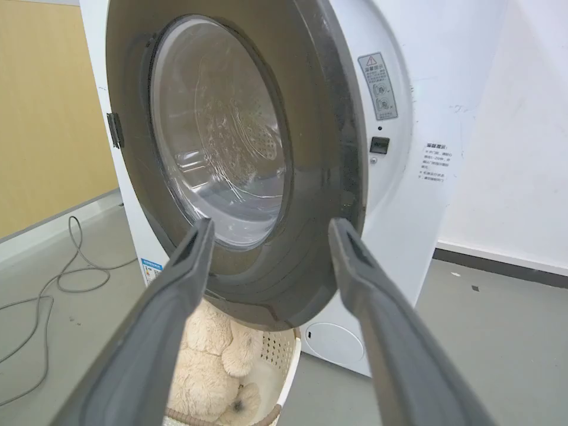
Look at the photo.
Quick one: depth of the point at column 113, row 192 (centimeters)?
The point at column 113, row 192 has a depth from the camera of 120.9 cm.
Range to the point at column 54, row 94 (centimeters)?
The point at column 54, row 94 sits 90.2 cm from the camera.
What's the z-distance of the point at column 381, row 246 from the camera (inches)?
The camera is separated from the point at column 381, row 246 by 17.4 in.
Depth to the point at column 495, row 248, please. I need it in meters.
Looking through the camera, the point at column 495, row 248 is about 0.877 m away.
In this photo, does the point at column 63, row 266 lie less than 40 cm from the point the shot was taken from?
Nope
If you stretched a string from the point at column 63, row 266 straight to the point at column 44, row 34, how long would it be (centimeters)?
As the crow flies, the point at column 63, row 266 to the point at column 44, row 34 is 74.1 cm.
